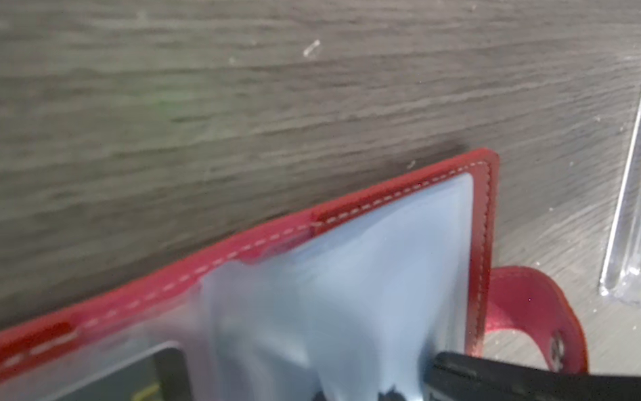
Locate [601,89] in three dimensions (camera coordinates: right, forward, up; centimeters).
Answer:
(10.0, 15.4, 3.7)

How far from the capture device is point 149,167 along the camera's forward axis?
0.071 m

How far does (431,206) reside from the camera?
0.106 m

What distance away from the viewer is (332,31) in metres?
0.082

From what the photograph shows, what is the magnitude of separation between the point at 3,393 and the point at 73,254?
1.8cm

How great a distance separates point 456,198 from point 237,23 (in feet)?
0.218

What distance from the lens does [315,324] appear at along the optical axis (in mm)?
89

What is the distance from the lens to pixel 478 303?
0.425ft

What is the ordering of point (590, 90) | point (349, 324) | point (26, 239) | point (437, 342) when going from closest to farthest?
point (26, 239), point (349, 324), point (437, 342), point (590, 90)

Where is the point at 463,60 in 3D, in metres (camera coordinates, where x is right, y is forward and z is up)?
(0.035, 0.106, 0.032)

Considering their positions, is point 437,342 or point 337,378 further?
point 437,342

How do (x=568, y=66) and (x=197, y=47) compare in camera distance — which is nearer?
(x=197, y=47)

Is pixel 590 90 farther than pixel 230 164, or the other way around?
pixel 590 90

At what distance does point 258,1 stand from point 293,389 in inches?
2.59

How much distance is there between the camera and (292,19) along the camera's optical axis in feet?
0.253

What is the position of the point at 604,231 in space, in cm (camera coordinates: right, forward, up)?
(12.5, 19.4, -1.3)

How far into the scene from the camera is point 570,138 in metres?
0.151

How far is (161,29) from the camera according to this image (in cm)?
6.6

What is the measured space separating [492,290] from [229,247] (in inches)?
3.43

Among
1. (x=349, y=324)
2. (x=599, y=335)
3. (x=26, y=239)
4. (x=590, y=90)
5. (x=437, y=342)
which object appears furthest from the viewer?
(x=599, y=335)

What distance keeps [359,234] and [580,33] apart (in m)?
0.100

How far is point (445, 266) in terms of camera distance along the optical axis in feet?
0.373
